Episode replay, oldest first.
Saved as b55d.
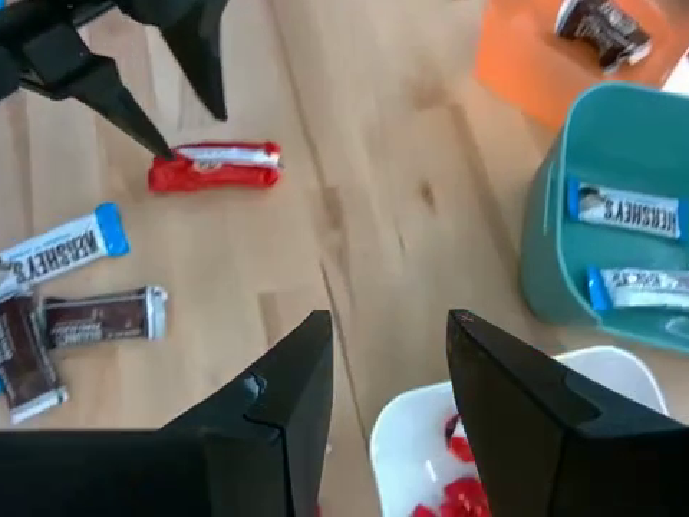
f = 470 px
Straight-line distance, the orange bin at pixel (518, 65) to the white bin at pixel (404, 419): 24.7 cm.
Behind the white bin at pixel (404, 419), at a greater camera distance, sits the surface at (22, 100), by 5.3 cm.
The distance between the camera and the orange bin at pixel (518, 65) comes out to 31.8 cm.
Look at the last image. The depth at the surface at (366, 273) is 30.5 cm.
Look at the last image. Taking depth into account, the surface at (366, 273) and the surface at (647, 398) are 16.6 cm apart.
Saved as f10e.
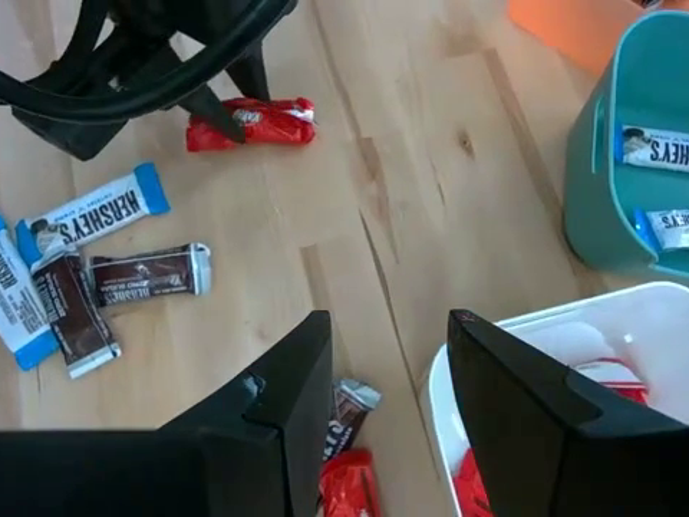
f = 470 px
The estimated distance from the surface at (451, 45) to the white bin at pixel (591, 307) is 21.6 cm.
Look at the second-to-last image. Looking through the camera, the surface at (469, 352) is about 9.0 cm away.
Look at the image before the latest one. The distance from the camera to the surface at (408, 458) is 26.9 cm.
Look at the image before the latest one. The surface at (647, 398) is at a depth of 21.3 cm.
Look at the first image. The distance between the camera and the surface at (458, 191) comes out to 32.6 cm.
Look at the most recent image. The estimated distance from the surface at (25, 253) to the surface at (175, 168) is 10.3 cm.
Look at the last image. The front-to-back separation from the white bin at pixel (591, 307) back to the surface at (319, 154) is 9.2 cm.
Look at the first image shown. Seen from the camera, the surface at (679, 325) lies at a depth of 30.0 cm.
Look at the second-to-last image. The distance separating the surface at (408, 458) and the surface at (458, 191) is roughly 17.8 cm.
